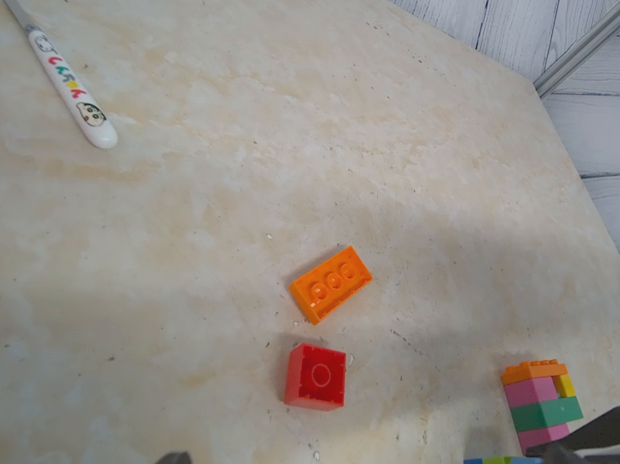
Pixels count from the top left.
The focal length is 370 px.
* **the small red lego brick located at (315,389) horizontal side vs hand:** left
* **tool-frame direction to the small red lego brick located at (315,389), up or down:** down
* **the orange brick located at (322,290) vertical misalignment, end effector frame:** down by 5.5 centimetres
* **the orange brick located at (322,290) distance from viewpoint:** 26.7 centimetres
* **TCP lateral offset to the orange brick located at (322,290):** left by 2.6 centimetres
